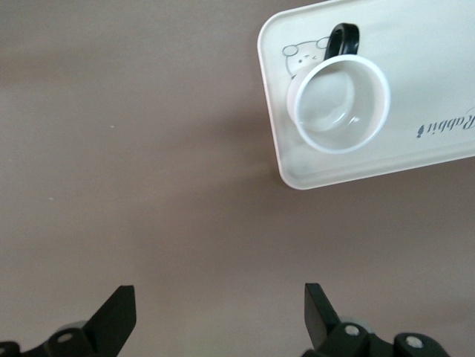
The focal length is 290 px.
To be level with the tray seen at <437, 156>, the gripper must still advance 234 mm.
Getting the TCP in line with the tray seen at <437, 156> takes 280 mm right and 76 mm up.
